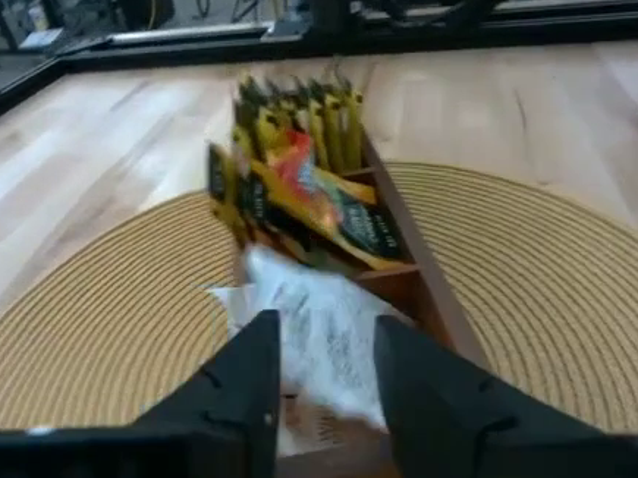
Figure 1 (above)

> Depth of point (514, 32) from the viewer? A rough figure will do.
approximately 511 millimetres
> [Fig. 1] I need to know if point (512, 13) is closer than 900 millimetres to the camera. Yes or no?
yes
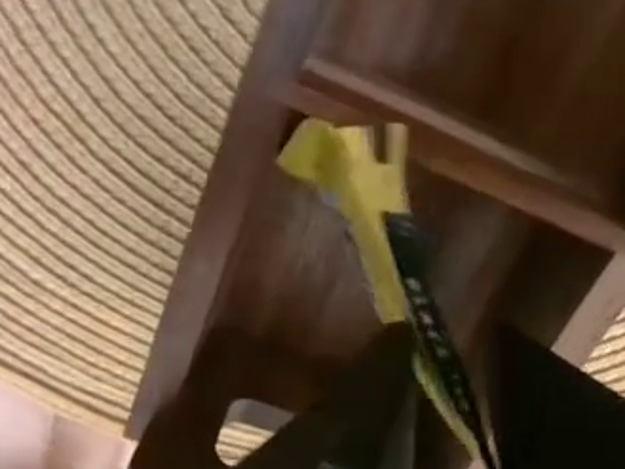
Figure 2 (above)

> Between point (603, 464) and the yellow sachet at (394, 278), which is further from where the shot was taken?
the yellow sachet at (394, 278)
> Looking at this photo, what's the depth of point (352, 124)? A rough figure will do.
approximately 111 millimetres
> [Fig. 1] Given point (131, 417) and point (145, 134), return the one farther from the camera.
point (145, 134)
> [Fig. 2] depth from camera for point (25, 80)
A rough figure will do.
approximately 158 millimetres
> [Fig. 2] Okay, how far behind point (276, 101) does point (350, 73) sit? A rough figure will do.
approximately 25 millimetres
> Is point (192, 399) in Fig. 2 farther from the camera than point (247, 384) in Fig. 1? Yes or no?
yes
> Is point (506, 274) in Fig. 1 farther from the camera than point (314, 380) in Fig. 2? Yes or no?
yes
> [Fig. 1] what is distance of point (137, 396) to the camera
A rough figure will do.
approximately 208 millimetres
